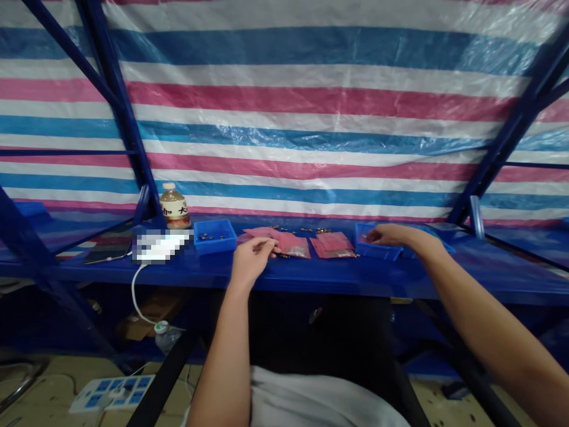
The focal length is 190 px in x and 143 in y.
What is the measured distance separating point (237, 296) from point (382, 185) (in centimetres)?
65.9

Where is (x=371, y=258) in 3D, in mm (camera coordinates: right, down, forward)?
(210, 144, 462)

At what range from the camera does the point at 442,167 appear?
0.66m

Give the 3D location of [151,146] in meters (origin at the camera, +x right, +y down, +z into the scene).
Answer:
(-0.459, -0.306, 0.622)

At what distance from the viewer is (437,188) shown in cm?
69.1

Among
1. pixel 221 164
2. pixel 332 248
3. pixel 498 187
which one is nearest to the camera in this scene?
pixel 332 248

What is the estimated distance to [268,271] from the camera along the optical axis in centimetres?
43.8

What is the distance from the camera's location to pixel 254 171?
635mm

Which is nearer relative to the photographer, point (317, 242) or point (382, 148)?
point (317, 242)

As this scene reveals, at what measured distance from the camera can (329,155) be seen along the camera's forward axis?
614 mm

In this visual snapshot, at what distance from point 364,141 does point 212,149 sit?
1.634 feet

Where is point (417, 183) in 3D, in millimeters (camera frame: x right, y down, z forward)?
(463, -136, 678)

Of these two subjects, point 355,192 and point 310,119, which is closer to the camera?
point 310,119

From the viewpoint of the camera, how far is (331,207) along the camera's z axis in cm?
73.5

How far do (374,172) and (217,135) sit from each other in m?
0.56

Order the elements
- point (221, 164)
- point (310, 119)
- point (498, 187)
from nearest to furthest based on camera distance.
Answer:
1. point (310, 119)
2. point (221, 164)
3. point (498, 187)

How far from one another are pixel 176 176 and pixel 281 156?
403mm

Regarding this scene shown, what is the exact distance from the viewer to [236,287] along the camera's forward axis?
29.8cm

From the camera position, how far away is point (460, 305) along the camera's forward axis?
0.28 metres

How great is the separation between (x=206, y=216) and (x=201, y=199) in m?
0.09

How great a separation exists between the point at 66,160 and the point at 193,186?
50.9 cm

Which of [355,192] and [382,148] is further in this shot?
[355,192]

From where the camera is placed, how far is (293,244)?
1.538 ft
